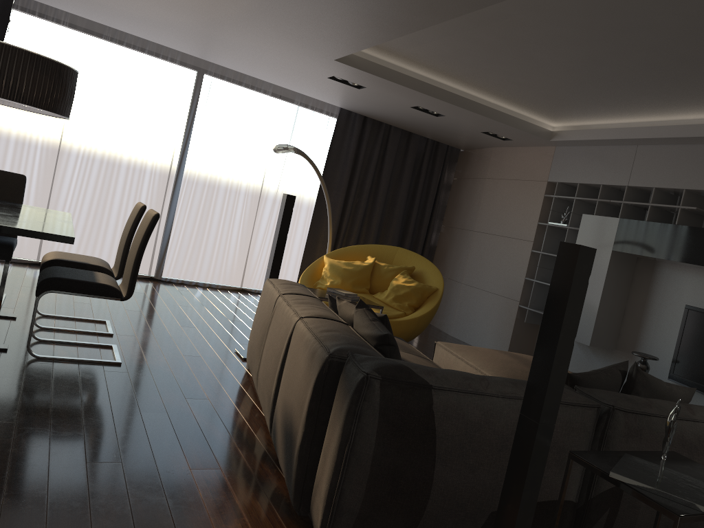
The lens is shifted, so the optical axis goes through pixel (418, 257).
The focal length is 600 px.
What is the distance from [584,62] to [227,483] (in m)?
3.65

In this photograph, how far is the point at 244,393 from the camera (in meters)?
3.72

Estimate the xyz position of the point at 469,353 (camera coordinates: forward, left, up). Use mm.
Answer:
(4530, -384, -717)

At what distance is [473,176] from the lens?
321 inches

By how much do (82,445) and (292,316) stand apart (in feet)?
3.52

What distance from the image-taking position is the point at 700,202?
5.44 m

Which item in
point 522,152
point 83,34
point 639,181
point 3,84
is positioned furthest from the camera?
point 522,152

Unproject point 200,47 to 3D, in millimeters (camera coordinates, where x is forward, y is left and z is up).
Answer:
(5880, 2118, 2051)

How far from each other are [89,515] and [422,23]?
3174 mm

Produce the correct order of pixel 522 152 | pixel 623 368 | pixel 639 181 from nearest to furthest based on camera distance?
pixel 623 368, pixel 639 181, pixel 522 152

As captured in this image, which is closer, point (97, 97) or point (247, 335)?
point (247, 335)

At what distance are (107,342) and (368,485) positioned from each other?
284cm

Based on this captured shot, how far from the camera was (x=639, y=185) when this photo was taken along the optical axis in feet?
18.8

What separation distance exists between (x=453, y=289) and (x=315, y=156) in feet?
8.22

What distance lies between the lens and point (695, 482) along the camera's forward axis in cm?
203

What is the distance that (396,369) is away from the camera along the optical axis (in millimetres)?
2187

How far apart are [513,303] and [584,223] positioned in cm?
130

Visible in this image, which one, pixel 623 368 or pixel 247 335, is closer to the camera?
pixel 623 368

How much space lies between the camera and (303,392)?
97.6 inches

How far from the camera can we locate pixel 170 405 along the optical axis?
128 inches

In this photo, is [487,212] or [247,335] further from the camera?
[487,212]

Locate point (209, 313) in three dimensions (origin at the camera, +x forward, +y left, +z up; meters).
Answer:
(5.87, 2.03, -0.54)

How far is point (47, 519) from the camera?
2.00m
